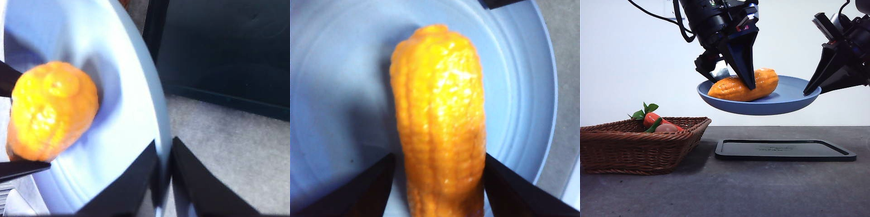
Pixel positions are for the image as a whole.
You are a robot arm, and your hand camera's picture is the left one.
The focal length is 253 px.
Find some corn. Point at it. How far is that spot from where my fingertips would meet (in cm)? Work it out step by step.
Where the fingertips would meet: pixel (167, 144), depth ≈ 12.3 cm
Corn: pixel (50, 110), depth ≈ 13.7 cm
Ahead = object depth − fingertip depth = 13.7 − 12.3 = 1.4 cm
Right of the fingertips ≈ -6.3 cm
Down from the fingertips ≈ -1.5 cm
Straight-line distance = √(ahead² + right² + down²) = √(1.4² + (-6.3)² + (-1.5)²) = 6.6 cm
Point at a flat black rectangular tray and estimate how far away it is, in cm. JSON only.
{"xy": [250, 29], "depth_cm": 23.3}
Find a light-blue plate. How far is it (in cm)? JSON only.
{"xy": [66, 18], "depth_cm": 16.1}
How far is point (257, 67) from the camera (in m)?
0.224
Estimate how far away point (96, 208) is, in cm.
6.7
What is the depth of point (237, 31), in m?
0.242
